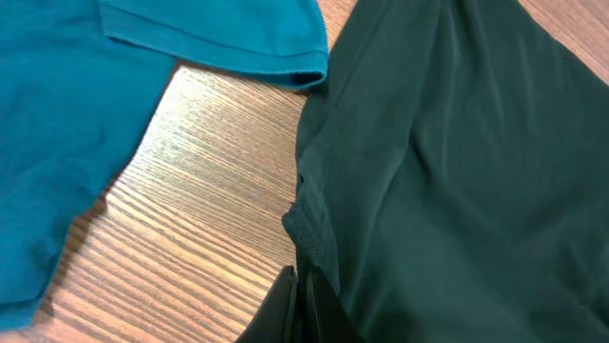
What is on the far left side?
Blue fabric, possibly a garment
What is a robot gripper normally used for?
Grasping and holding objects
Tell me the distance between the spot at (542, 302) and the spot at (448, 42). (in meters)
roughly 0.281 m
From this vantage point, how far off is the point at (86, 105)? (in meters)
roughly 0.211 m
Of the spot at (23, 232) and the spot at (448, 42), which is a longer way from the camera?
the spot at (448, 42)
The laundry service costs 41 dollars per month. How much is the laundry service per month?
The laundry service costs 41 dollars per month.
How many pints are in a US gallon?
There are 8 pints in a US gallon.
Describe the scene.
A dark piece of fabric and a teal-blue one lie on a light wood-grain surface. Black gripper tips reach in from the bottom edge, close to the dark fabric.
